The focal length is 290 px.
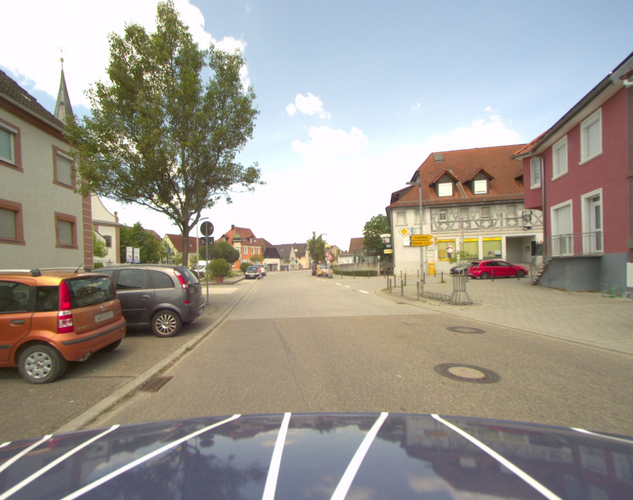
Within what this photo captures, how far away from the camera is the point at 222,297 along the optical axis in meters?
14.8

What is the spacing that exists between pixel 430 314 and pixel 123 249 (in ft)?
235

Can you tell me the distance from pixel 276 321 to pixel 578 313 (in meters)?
8.71

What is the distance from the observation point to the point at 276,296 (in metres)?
15.0

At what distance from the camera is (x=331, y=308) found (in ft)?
35.5

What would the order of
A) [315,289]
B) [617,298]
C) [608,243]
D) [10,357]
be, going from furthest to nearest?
[315,289]
[608,243]
[617,298]
[10,357]

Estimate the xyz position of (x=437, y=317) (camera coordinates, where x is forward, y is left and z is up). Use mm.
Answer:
(8983, -3595, -2058)

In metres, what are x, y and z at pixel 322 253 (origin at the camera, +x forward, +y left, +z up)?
(43.82, -0.54, -0.59)

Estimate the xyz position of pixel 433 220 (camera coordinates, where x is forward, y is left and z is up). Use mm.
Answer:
(31620, -11946, 2946)

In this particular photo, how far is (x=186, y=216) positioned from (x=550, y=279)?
16340 mm

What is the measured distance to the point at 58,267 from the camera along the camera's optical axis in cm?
1049

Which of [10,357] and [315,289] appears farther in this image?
[315,289]

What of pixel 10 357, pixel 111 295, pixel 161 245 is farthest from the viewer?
pixel 161 245

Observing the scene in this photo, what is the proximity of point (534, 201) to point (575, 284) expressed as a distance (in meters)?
6.96

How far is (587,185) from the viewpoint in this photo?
546 inches

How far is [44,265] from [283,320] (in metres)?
9.56

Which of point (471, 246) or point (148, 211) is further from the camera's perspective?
point (471, 246)

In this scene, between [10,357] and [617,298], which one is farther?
[617,298]

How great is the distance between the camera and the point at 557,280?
14.0 metres

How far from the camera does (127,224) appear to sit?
6771 centimetres

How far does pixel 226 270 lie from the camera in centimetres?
2322

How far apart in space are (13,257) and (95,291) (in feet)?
25.5

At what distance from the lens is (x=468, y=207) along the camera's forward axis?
31.4 metres
